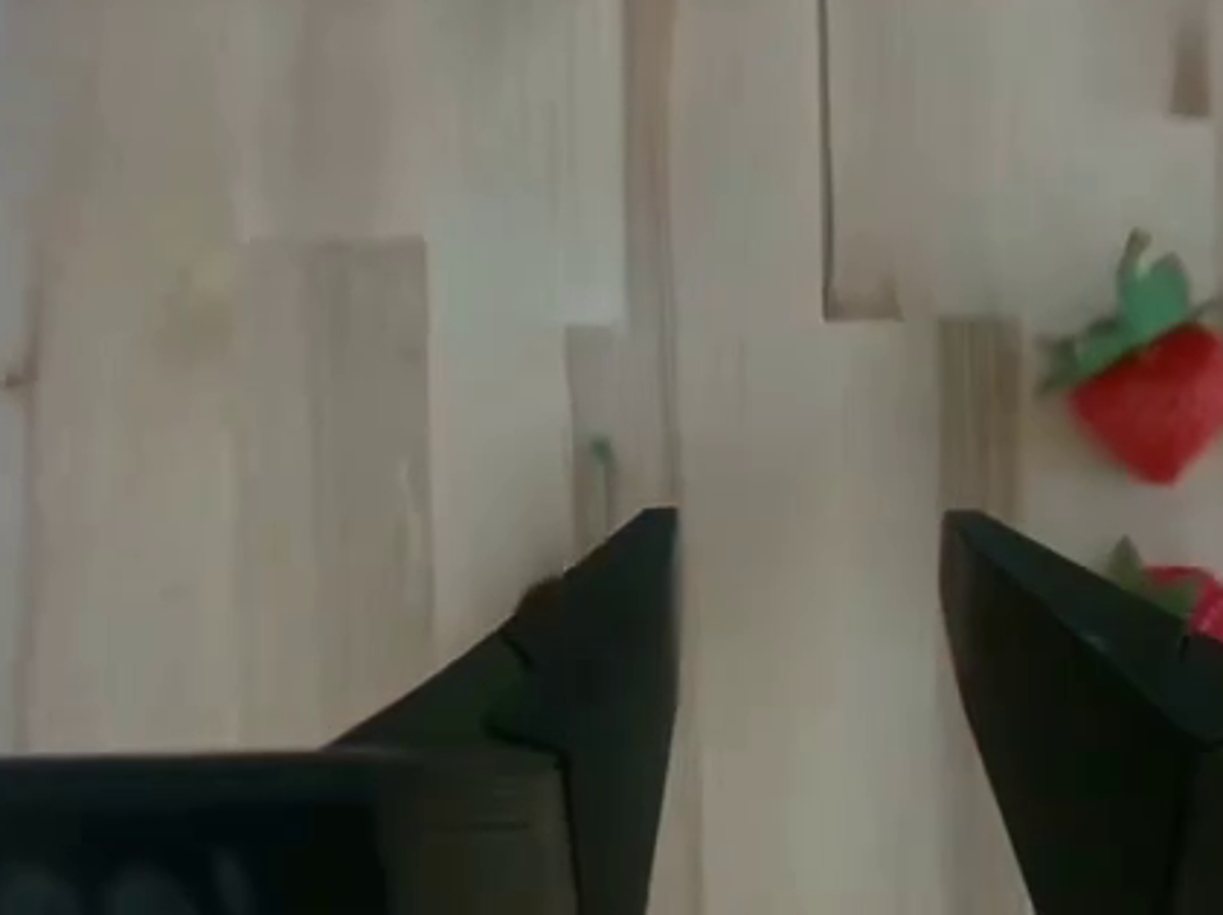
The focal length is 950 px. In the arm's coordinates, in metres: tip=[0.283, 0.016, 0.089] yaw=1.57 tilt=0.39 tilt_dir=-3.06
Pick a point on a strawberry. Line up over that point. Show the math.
Strawberry: pixel (1146, 367)
Spot straight below the gripper: (808, 484)
Gap right in the picture ≈ 0.064 m
Gap up in the picture ≈ 0.026 m
Picture right, in the arm's axes = (cos(yaw), sin(yaw)) = (cos(1.57), sin(1.57)) = (0.001, 1.000)
Picture up, in the arm's axes = (-sin(yaw), cos(yaw)) = (-1.000, 0.001)
Move = gap right × picture right + gap up × picture up = 0.064 × (0.001, 1.000) + 0.026 × (-1.000, 0.001) = (-0.026, 0.064) m
Goal = tip + move = (0.283, 0.016) + (-0.026, 0.064) = (0.257, 0.080) m
Distance to move = √((-0.026)² + 0.064²) = 0.069 m
Lined up before moving (within 0.02 m)? 0.069 ≥ 0.02, so no
